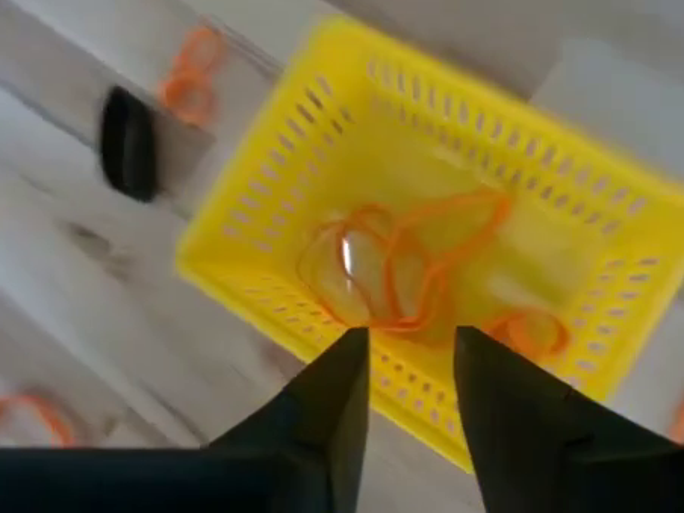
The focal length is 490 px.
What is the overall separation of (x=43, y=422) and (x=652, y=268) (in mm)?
283

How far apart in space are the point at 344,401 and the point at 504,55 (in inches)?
8.08

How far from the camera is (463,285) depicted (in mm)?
210

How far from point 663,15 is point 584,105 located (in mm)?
52

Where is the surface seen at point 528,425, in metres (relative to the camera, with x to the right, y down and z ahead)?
(0.026, 0.023, 0.066)

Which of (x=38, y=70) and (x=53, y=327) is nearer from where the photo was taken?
(x=53, y=327)

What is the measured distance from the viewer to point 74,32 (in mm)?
279

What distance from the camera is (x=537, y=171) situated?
0.613ft

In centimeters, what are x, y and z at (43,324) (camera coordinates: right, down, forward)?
(-15.4, 3.5, 26.0)

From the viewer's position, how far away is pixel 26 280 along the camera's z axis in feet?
0.873

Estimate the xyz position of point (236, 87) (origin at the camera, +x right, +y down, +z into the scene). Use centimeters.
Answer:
(-5.2, -8.5, 25.2)

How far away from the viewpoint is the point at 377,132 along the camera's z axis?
22.6 cm

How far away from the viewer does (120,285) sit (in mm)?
253

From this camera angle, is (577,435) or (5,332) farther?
(5,332)

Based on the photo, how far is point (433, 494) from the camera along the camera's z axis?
0.205m

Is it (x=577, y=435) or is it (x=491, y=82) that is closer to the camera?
(x=577, y=435)

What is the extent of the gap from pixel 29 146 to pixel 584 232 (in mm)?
286

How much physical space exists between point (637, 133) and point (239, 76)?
0.189 meters

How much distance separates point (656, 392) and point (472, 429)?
0.148 m

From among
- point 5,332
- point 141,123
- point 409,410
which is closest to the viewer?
point 409,410

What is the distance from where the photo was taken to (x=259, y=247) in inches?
8.22

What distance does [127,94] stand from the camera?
242 mm

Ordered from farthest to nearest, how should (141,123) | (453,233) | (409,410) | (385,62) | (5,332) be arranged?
(5,332) → (141,123) → (453,233) → (385,62) → (409,410)
